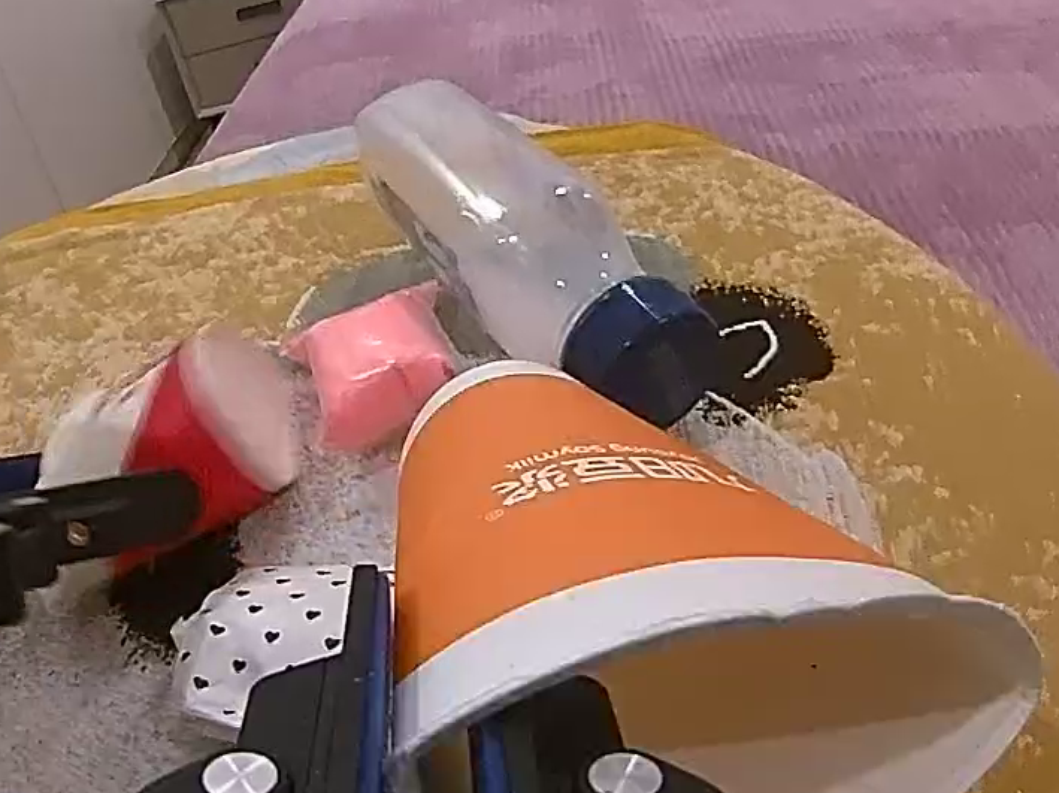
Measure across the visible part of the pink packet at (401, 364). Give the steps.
Actual size: about 4.4 cm
Edge pixels: (314, 393), (454, 348)
Size in pixels = sqrt((454 - 314)^2 + (393 - 348)^2) = 147 px
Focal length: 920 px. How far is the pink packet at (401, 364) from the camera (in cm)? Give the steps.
Depth = focal length * actual size / size in pixels = 920 * 4.4 / 147 = 27.5 cm
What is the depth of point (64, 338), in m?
0.36
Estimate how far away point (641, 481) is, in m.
0.12
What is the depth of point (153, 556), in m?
0.26
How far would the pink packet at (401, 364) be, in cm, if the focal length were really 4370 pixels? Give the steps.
Depth = focal length * actual size / size in pixels = 4370 * 4.4 / 147 = 130.8 cm
